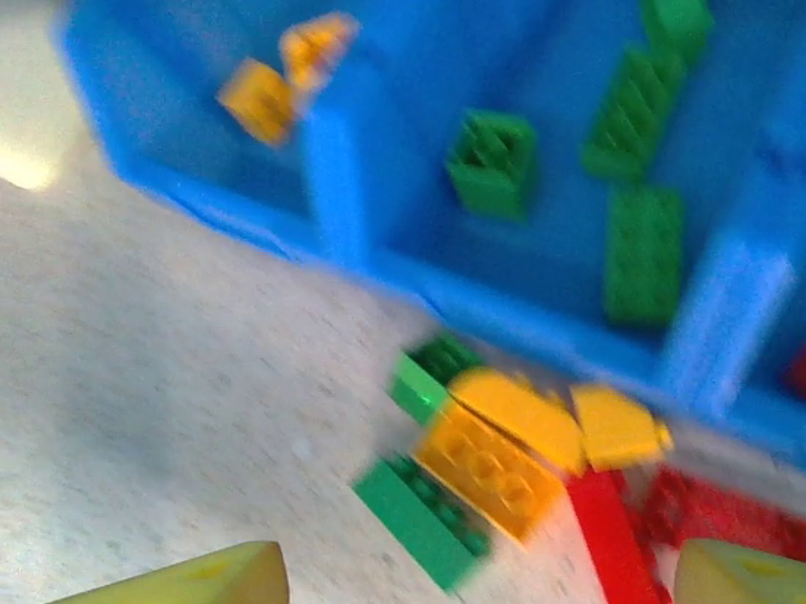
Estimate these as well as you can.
With respect to the gripper, is the green brick at x=415, y=509 located on the left or on the right? Return JSON.
Answer: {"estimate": "left"}
distance gripper fingertips→the red lego at x=685, y=506 in m? Roughly is fine. Return JSON.
Answer: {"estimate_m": 0.16}
how far forward must the claw go to be level with the green brick at x=415, y=509
I need it in m. Roughly is fine. Return JSON.
Answer: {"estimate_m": 0.12}
